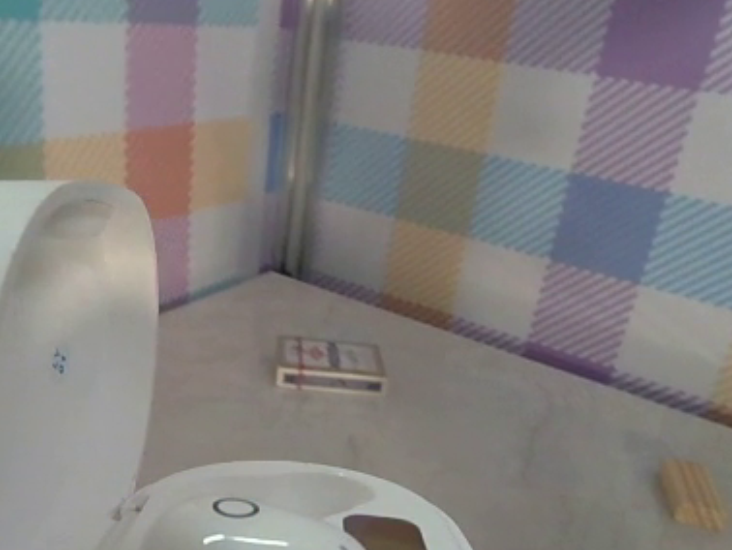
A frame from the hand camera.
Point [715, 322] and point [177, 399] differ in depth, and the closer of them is point [177, 399].
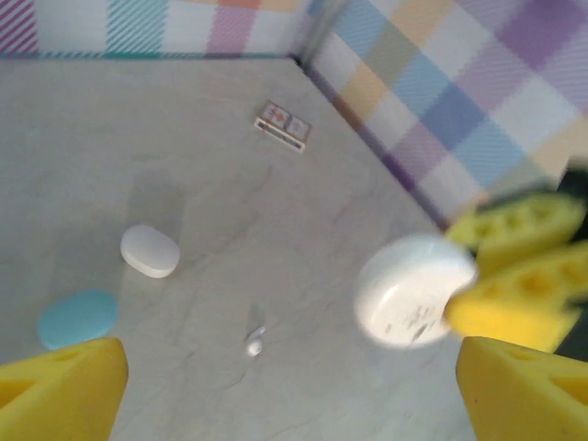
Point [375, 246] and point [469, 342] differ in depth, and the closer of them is point [469, 342].
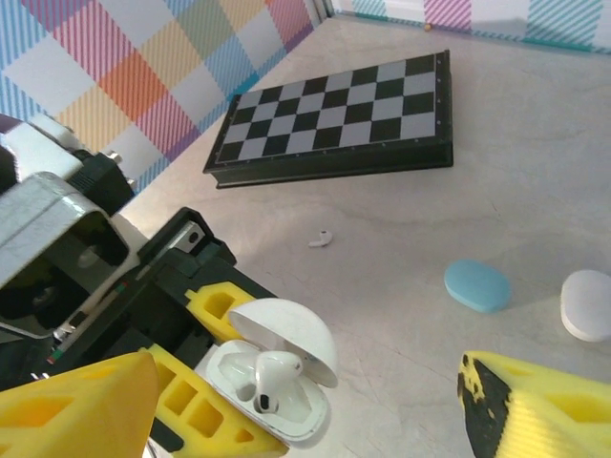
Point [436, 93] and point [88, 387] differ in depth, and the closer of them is point [88, 387].
